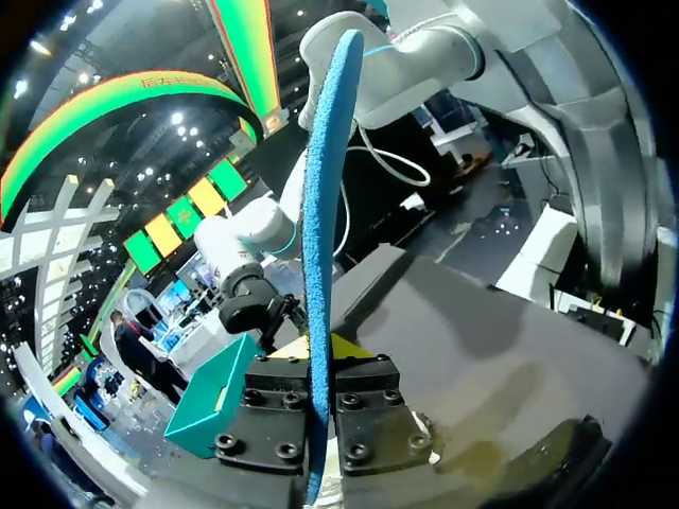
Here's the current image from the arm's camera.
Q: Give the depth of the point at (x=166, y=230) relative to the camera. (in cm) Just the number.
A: 561.6
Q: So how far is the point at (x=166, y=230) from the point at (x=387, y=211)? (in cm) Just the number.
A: 657.8
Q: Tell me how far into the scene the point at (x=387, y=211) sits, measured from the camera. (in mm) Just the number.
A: 2392
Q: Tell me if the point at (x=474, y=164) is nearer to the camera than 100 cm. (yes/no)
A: no
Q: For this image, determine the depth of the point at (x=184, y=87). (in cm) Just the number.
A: 270.0
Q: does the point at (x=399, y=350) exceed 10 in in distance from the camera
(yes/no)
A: yes
